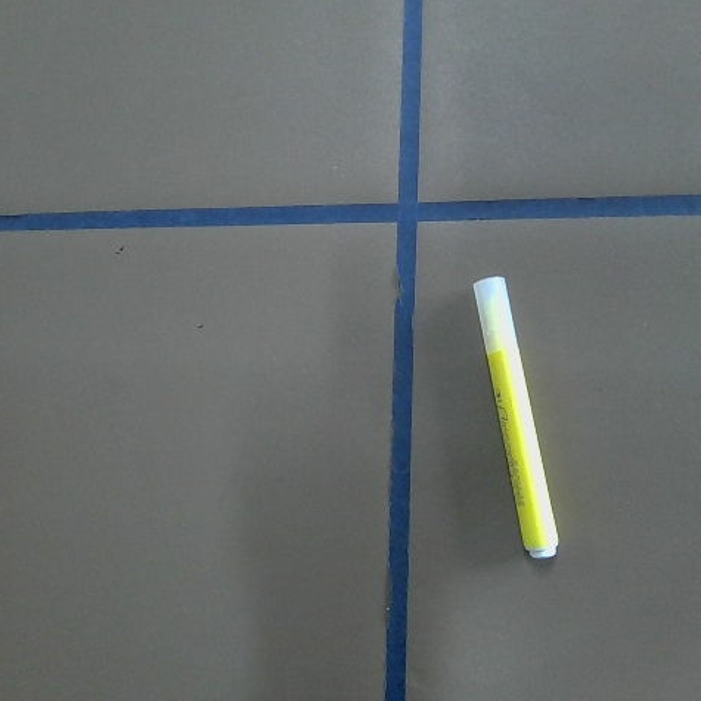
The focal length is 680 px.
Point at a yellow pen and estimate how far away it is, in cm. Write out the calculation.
Pixel: (523, 450)
Opposite edges: (486, 278), (543, 557)
Size in the image = √((543 - 486)² + (557 - 278)²) = 285 px
Actual size ≈ 13.3 cm
Depth = focal length × actual size / size in the image = 680 × 13.3 / 285 = 31.7 cm
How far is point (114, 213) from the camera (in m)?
0.382
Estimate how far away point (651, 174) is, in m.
0.336
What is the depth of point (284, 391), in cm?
35.4
